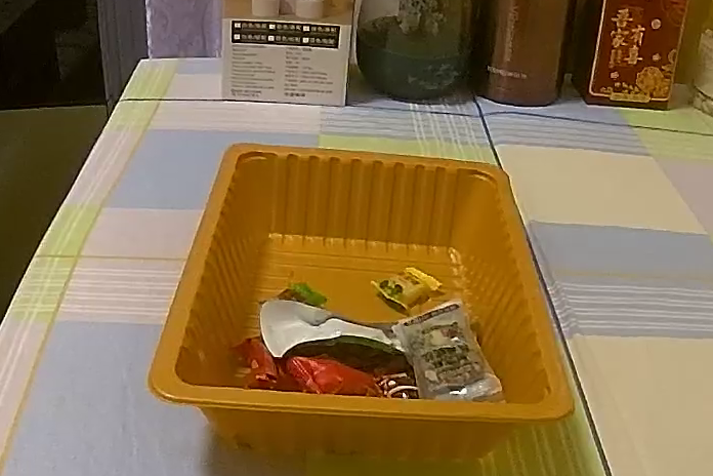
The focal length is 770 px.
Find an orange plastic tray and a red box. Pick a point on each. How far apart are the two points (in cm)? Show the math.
Orange plastic tray: pixel (227, 245), depth ≈ 50.1 cm
Red box: pixel (636, 36), depth ≈ 78.6 cm
Offset in the image plane ≈ 47.9 cm
Depth offset = 78.6 − 50.1 = 28.5 cm
Total distance = √(offset in the image plane² + depth offset²) = √(47.9² + 28.5²) = 55.7 cm
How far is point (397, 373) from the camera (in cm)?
46.4
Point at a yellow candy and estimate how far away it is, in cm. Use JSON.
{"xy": [405, 286], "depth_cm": 53.6}
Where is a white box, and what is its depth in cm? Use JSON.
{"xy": [295, 4], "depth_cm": 71.6}
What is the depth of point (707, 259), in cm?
61.1
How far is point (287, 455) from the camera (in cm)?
42.3
